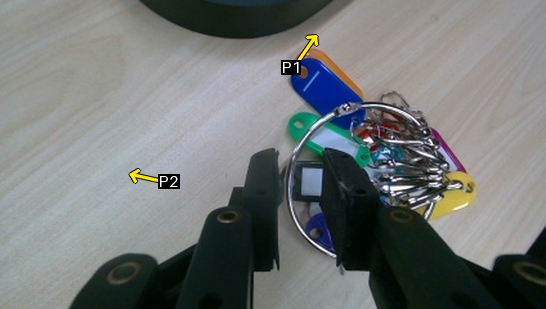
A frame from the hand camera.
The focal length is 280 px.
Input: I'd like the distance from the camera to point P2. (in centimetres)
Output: Approx. 13.9cm.
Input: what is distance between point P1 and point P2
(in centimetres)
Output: Approx. 12.9cm.
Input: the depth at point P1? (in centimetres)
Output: Approx. 16.8cm.
